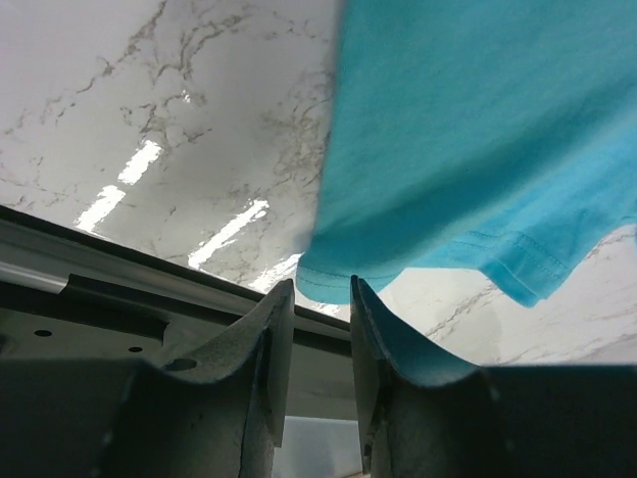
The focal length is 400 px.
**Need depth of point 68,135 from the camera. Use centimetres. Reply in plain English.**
The estimated depth of point 68,135 from the camera is 11.0 cm.

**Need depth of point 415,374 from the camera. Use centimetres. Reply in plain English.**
The estimated depth of point 415,374 from the camera is 6.9 cm.

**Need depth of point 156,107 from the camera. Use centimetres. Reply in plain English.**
The estimated depth of point 156,107 from the camera is 10.7 cm.

